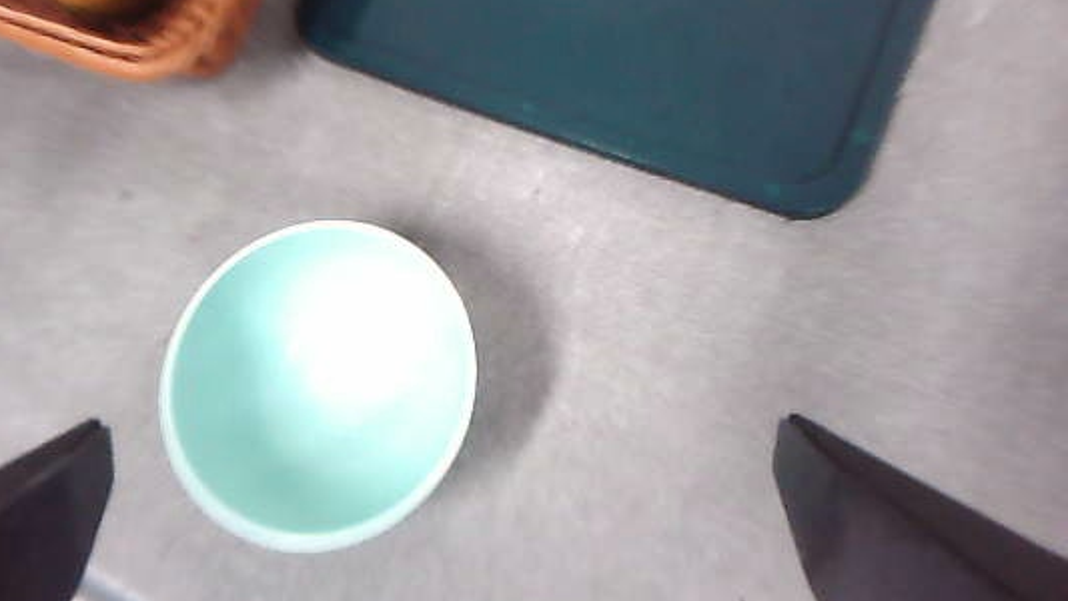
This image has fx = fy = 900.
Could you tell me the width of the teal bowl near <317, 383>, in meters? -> Looks like 0.119 meters.
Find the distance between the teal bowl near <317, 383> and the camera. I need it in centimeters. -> It's about 38.5 centimeters away.
